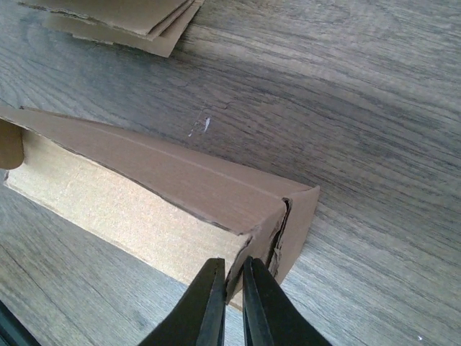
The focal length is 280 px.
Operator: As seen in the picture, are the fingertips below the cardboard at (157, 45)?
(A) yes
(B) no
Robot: (A) yes
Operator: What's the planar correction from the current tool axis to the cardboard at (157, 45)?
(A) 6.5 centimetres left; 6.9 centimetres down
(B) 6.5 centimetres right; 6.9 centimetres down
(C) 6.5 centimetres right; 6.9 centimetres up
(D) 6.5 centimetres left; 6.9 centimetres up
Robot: (D) 6.5 centimetres left; 6.9 centimetres up
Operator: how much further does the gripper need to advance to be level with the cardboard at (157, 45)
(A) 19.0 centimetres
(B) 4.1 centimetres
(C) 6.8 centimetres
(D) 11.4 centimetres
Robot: (A) 19.0 centimetres
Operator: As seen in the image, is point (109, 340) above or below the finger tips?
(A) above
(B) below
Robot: (B) below
